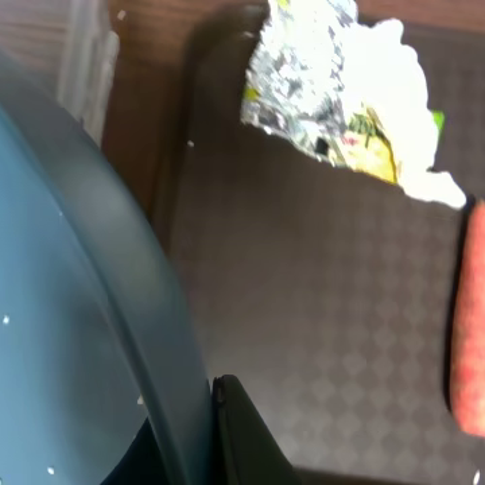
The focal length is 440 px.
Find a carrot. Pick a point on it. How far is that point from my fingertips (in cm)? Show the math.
Where the fingertips would meet: at (193, 398), depth: about 9.5 cm
Carrot: at (480, 372), depth: about 23.7 cm
Forward = object depth - fingertip depth = 23.7 - 9.5 = 14.2 cm
Right of the fingertips: about 15.6 cm
Down from the fingertips: about 3.7 cm
Distance = sqrt(forward^2 + right^2 + down^2) = sqrt(14.2^2 + 15.6^2 + 3.7^2) = 21.4 cm
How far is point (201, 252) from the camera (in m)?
0.27
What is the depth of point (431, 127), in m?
0.26
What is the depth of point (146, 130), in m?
0.29
